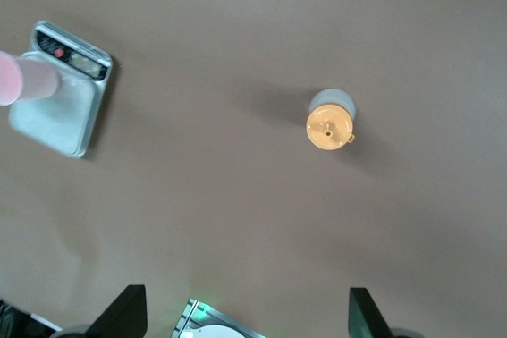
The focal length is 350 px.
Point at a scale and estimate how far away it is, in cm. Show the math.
Location: (59, 122)
Opposite edges: (41, 143), (75, 36)
Apparent size = √((75 − 41)² + (143 − 36)²) = 112 px
Physical size ≈ 20.1 cm
Distance from the camera = focal length × physical size / apparent size = 350 × 20.1 / 112 = 62.8 cm
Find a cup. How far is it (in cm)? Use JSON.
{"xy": [13, 78], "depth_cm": 49.6}
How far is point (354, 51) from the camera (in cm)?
51.5
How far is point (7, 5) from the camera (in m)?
0.597
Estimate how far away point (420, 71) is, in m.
0.506
